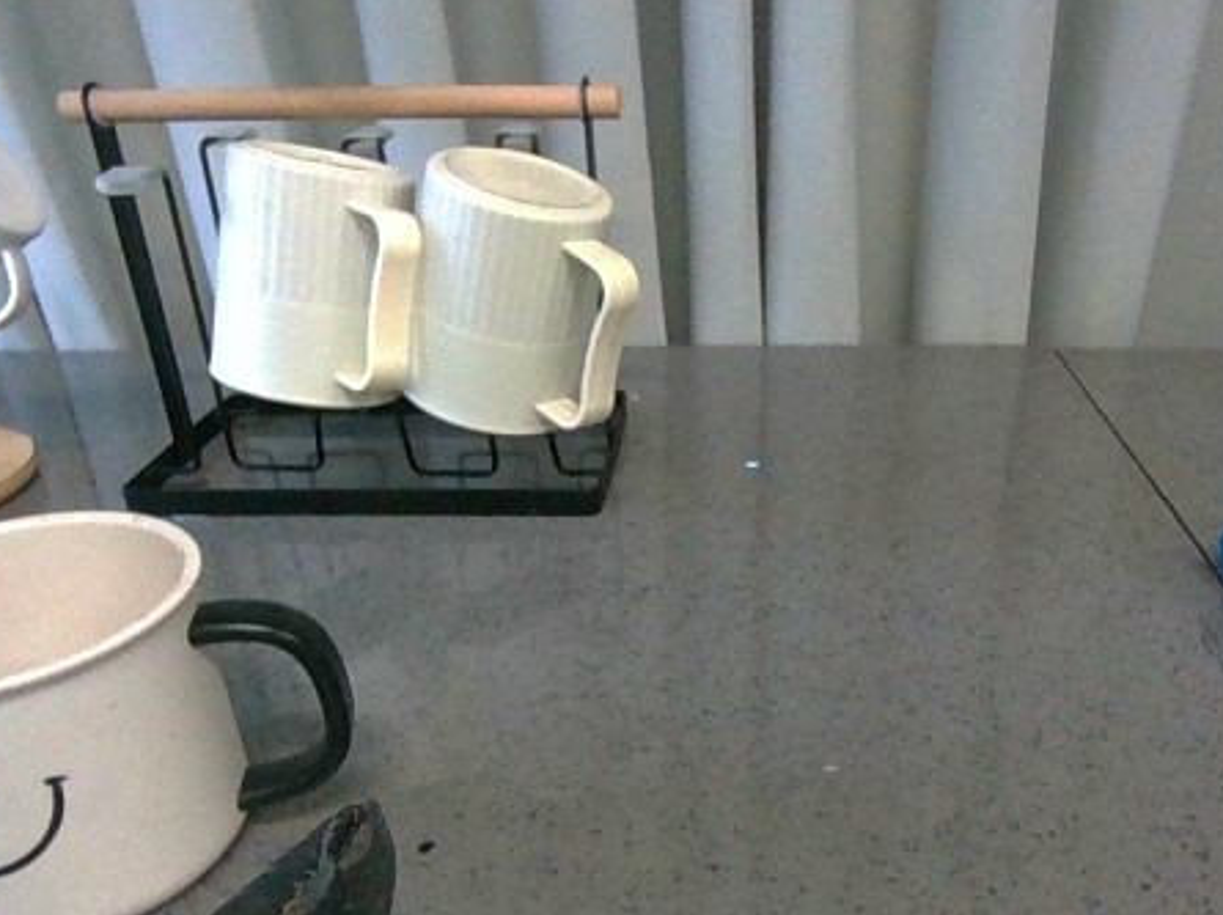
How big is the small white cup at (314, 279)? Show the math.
Physical size ≈ 10.1 cm
Edges: (307, 404), (323, 152)
Size in pixels = √((323 − 307)² + (404 − 152)²) = 253 px
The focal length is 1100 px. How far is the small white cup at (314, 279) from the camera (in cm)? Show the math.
Depth = focal length × physical size ÷ size in pixels = 1100 × 10.1 ÷ 253 = 43.9 cm
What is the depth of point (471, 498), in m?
0.513
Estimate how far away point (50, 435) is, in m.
0.605
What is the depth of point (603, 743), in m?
0.361
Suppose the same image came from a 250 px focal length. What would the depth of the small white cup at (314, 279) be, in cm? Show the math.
Depth = focal length × physical size ÷ size in pixels = 250 × 10.1 ÷ 253 = 10.0 cm
